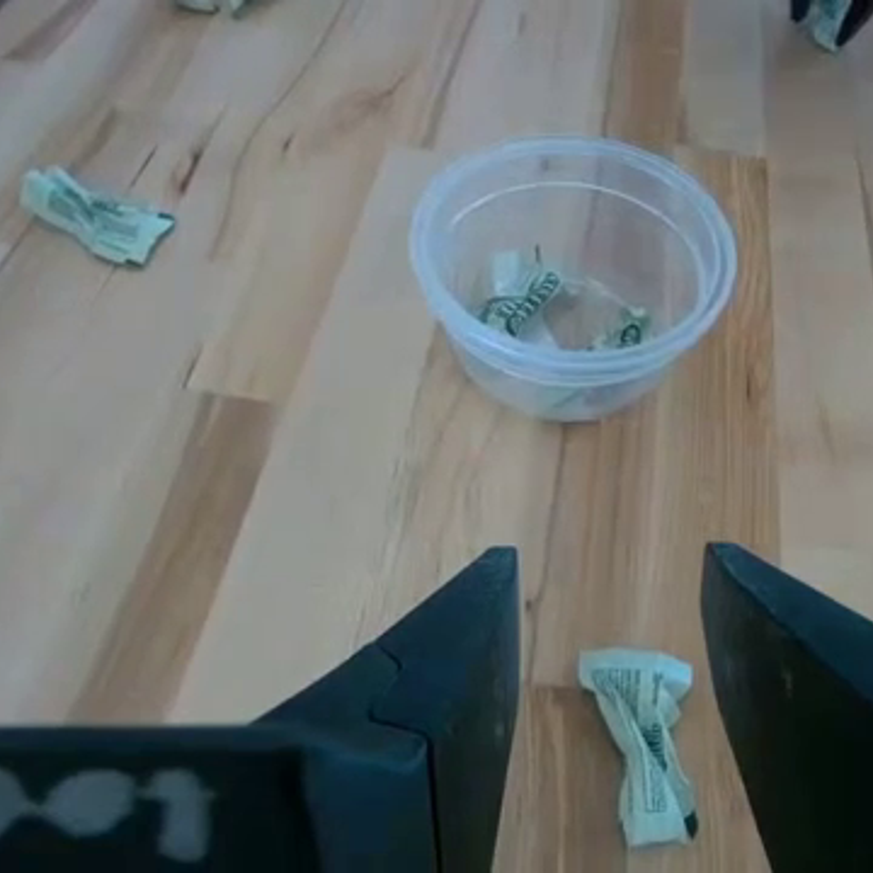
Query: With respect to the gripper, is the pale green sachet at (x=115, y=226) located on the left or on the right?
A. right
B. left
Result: B.
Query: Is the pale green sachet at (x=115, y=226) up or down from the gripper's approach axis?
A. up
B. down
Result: A.
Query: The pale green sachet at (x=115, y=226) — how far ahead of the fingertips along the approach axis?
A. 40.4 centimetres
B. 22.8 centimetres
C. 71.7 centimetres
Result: B.
